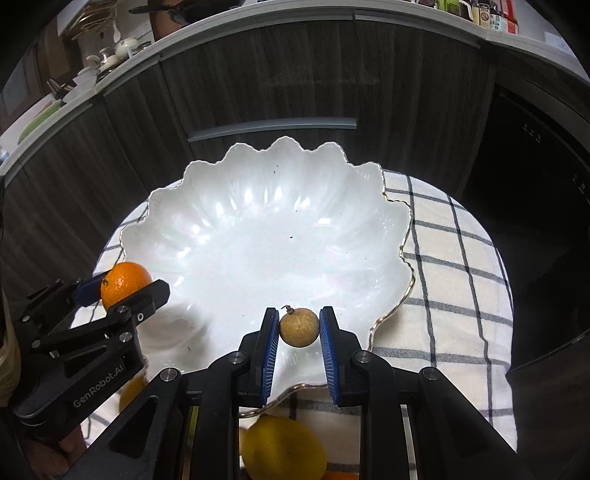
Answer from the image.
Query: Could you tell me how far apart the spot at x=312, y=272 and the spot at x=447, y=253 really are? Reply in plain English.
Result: From the spot at x=312, y=272 to the spot at x=447, y=253 it is 6.1in.
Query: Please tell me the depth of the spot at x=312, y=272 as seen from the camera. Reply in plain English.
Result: The spot at x=312, y=272 appears at a camera distance of 8.6in.
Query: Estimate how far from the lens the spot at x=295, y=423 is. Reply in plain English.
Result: In this image, the depth of the spot at x=295, y=423 is roughly 4.7in.
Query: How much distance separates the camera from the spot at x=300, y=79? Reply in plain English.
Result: The distance between the lens and the spot at x=300, y=79 is 19.5in.
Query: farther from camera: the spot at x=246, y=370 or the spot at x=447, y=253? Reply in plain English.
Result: For the spot at x=246, y=370 versus the spot at x=447, y=253, the deeper object is the spot at x=447, y=253.
